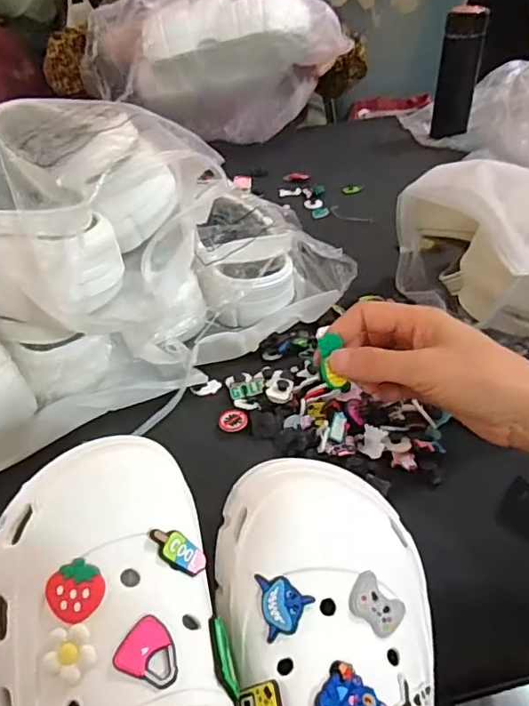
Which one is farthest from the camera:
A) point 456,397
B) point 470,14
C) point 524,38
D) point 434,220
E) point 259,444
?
point 524,38

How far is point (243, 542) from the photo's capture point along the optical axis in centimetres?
26.7

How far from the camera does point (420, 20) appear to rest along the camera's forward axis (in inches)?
59.31

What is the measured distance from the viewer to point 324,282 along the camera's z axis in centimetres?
57.7

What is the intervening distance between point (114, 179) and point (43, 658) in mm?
363

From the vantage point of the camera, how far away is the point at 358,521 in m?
0.27

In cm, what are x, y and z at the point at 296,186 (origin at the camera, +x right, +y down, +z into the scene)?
(4.9, -25.7, 86.5)

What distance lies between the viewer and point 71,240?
37.0 centimetres

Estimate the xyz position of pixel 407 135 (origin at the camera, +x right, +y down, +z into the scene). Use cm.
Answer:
(26.0, -39.5, 103.0)

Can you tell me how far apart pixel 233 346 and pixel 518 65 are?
841 millimetres

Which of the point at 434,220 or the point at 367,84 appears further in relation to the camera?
the point at 367,84

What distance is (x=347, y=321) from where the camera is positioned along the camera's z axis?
1.156 ft

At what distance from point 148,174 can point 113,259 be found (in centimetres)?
8.3

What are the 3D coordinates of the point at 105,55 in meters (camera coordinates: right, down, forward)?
(-0.254, -0.473, 0.887)

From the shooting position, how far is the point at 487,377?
307 millimetres

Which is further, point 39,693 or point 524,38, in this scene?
point 524,38

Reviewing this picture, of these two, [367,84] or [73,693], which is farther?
[367,84]

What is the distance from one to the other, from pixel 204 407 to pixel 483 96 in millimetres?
866

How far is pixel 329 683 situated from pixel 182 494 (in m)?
0.11

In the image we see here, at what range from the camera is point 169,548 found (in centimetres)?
25.5

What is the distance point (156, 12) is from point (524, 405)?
79.6cm

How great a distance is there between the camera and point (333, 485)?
28.0 cm

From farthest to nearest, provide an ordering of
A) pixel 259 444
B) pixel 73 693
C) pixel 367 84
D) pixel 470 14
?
pixel 367 84 → pixel 470 14 → pixel 259 444 → pixel 73 693
